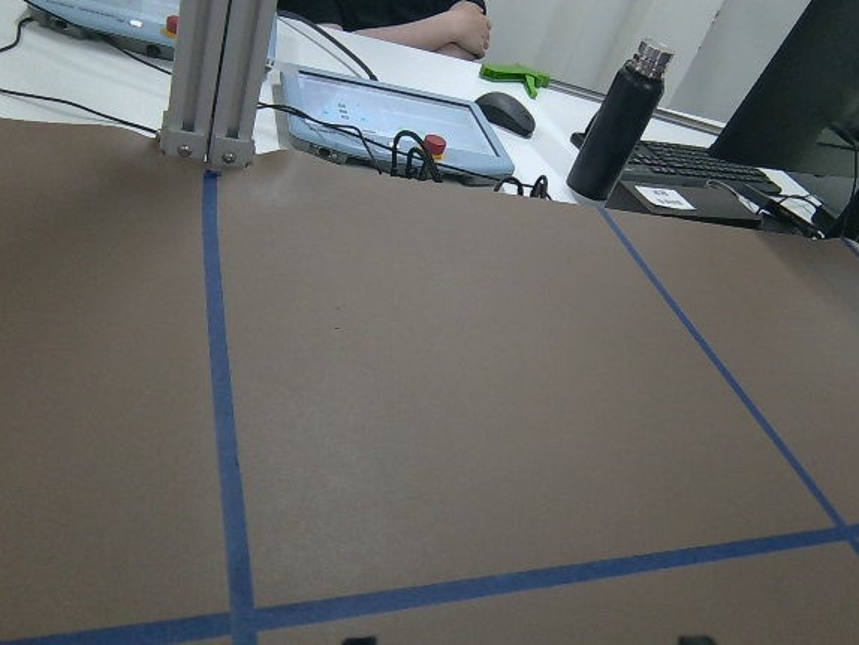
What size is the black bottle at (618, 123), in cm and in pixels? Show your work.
Actual size ≈ 22.7 cm
Opposite edges: (582, 193), (660, 45)
Size in pixels = √((660 − 582)² + (193 − 45)²) = 167 px
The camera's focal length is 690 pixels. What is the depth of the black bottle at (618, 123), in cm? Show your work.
Depth = focal length × actual size ÷ size in pixels = 690 × 22.7 ÷ 167 = 93.8 cm
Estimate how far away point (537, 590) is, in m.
0.35
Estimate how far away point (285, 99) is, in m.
0.89
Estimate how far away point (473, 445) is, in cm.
41.7
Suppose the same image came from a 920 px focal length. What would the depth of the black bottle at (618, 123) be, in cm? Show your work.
Depth = focal length × actual size ÷ size in pixels = 920 × 22.7 ÷ 167 = 125.1 cm
